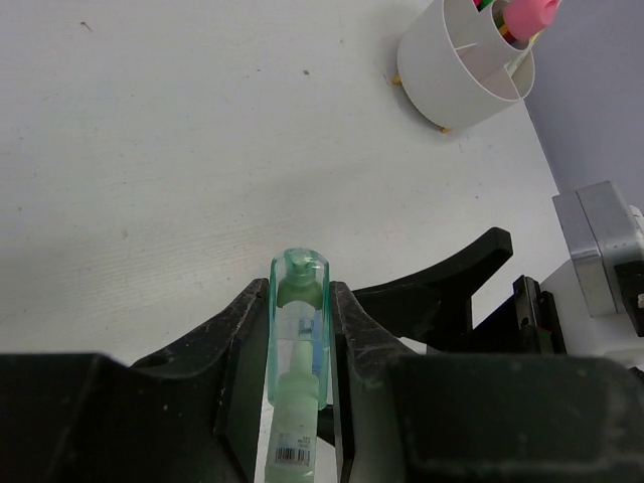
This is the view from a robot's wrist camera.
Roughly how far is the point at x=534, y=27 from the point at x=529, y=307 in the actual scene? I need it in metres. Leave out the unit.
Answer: 0.338
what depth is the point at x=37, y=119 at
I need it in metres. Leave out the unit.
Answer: 0.294
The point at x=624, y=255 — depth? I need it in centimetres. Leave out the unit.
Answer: 13.8
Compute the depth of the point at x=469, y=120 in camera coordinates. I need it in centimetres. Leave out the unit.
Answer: 46.3
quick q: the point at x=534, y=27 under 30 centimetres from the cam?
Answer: No
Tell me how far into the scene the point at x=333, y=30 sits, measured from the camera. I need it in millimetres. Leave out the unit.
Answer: 455
